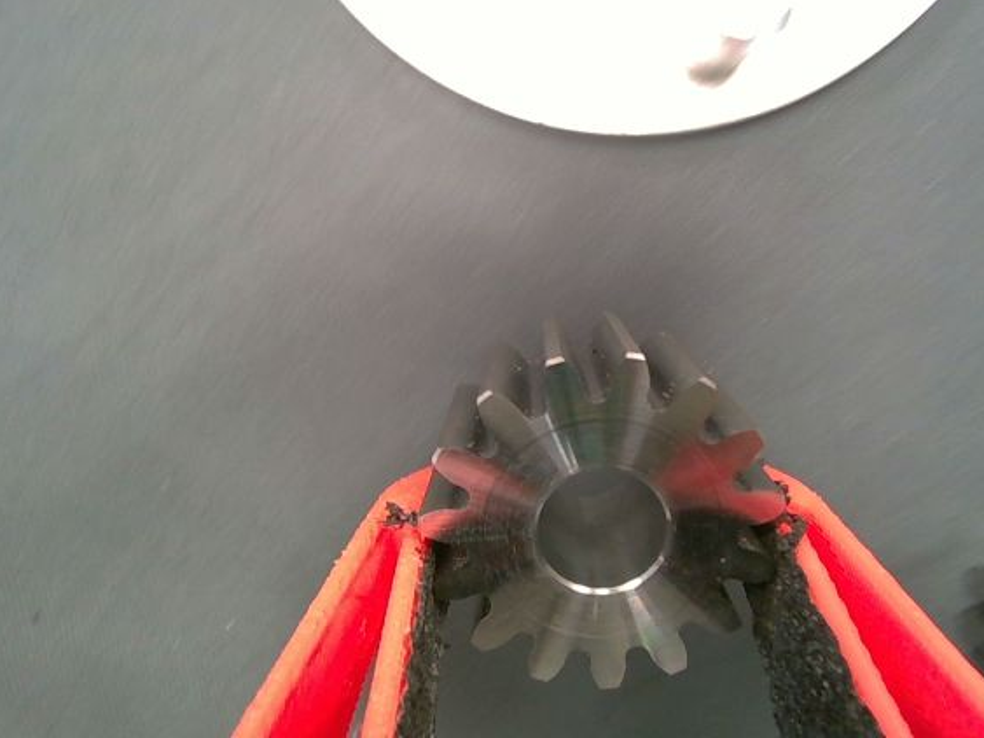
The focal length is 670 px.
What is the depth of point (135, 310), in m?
0.13
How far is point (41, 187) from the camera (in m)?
0.13
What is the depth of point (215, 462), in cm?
13.5
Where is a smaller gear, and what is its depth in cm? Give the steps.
Position in the image: (603, 502)
Edge pixels: (490, 372), (683, 625)
Size in the image = sqrt((683 - 490)^2 + (625 - 372)^2) = 318 px
Physical size ≈ 3.7 cm
Distance = focal length * physical size / size in the image = 670 * 3.7 / 318 = 7.8 cm
